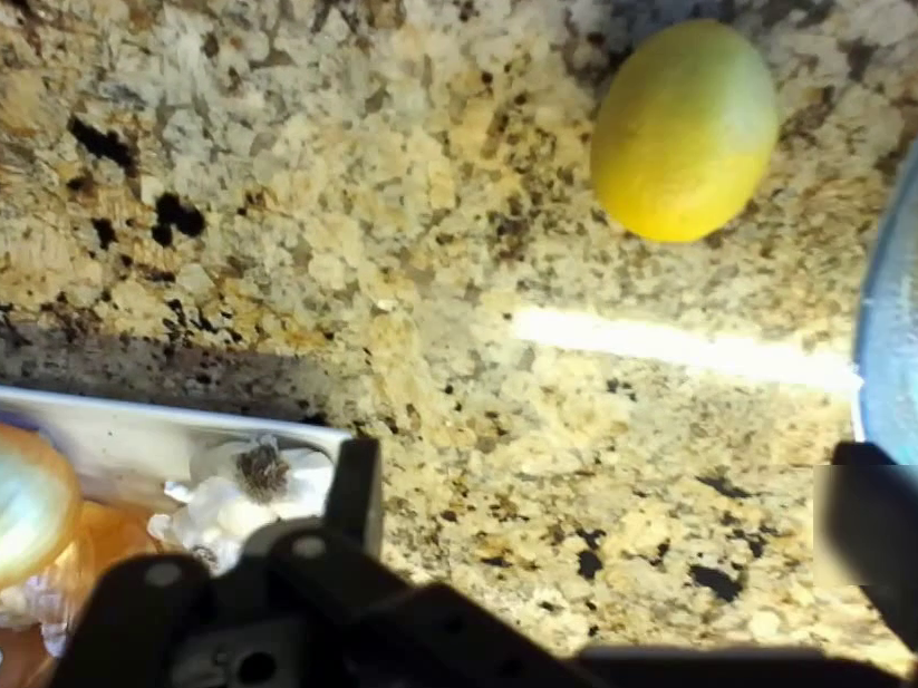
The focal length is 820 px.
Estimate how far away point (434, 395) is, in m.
0.388
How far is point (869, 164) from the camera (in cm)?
29.3
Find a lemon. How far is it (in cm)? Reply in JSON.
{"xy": [685, 126], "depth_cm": 24.5}
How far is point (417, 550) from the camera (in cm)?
45.3
